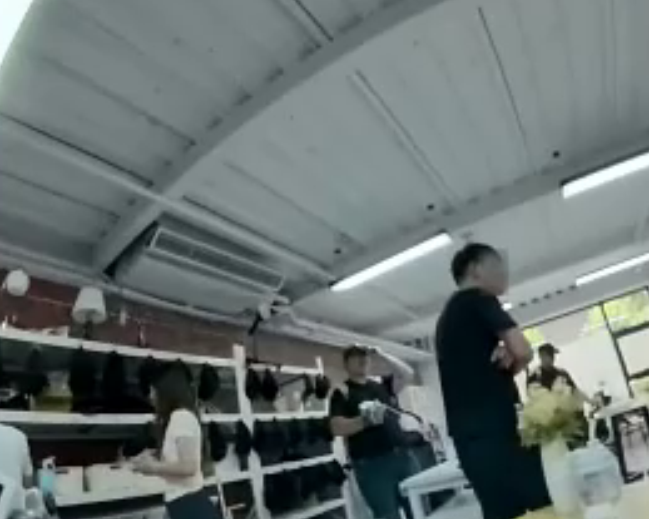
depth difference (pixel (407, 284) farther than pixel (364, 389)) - 195cm
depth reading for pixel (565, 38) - 188cm
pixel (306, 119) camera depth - 247cm
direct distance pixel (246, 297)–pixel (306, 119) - 192cm
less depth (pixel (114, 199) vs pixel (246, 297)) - pixel (114, 199)
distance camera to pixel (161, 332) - 337cm
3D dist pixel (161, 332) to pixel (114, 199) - 118cm
